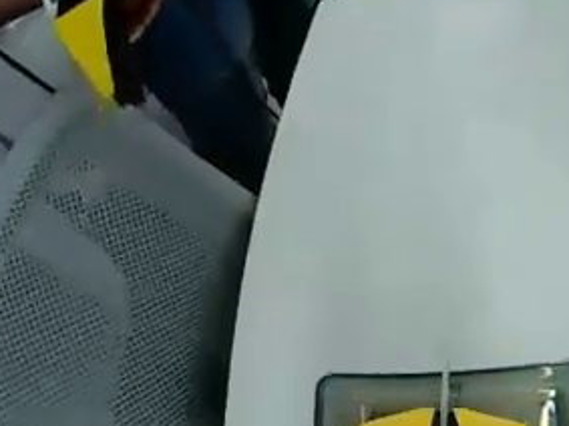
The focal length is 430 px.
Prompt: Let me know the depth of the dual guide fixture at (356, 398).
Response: 0.165 m

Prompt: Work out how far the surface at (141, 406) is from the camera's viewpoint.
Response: 0.237 m

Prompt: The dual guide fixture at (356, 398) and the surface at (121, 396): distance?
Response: 0.154 m

